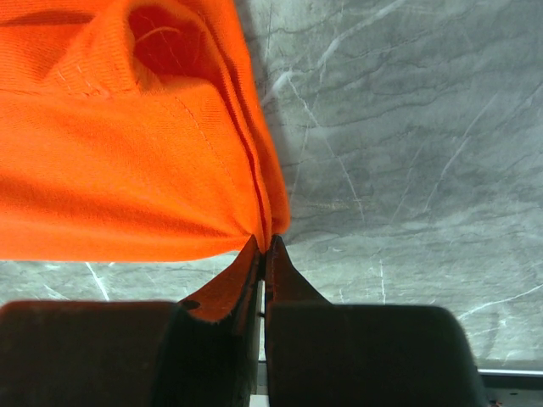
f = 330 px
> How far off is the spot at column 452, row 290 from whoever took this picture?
About 0.173m from the camera.
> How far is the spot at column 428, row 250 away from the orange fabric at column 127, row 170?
That's roughly 0.128m.
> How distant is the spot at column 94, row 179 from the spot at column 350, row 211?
They're about 0.099m apart.
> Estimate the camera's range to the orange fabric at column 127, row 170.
The orange fabric at column 127, row 170 sits about 0.119m away.
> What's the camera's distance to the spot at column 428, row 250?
About 0.147m from the camera.
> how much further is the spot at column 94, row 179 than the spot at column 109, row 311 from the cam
0.093m more distance.
